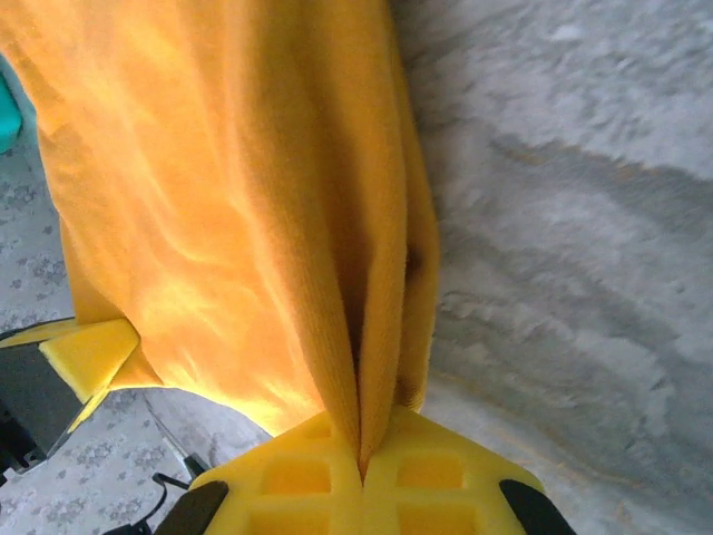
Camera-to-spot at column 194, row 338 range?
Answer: 6.5 inches
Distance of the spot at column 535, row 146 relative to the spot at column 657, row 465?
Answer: 2.2 inches
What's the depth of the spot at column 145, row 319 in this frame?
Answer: 7.9 inches
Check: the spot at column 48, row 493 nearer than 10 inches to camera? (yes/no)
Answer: No
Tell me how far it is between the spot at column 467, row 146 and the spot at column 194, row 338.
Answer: 5.2 inches
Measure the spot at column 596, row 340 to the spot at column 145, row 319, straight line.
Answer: 7.5 inches
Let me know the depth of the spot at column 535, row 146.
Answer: 2.5 inches
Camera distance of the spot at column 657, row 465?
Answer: 2.7 inches
